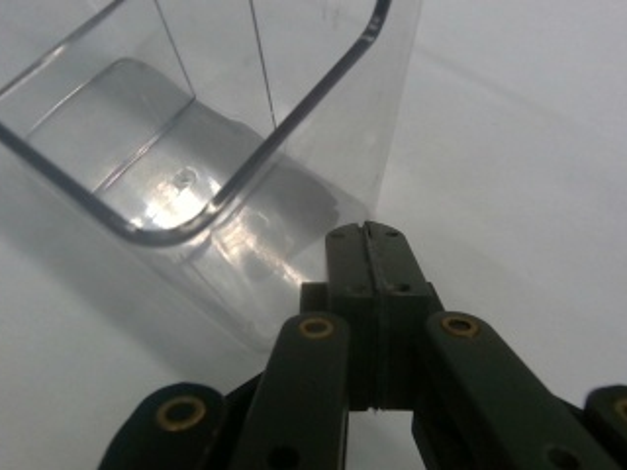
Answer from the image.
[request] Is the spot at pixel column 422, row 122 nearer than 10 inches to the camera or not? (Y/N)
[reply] Y
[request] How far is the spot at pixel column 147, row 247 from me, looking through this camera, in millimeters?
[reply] Approx. 142 millimeters
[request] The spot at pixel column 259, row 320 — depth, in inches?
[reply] Approx. 4.6 inches
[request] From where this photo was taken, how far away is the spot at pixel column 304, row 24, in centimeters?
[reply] Approx. 18.5 centimeters
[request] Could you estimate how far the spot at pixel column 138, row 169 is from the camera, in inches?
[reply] Approx. 6.1 inches
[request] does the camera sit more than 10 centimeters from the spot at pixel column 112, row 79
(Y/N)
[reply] Y
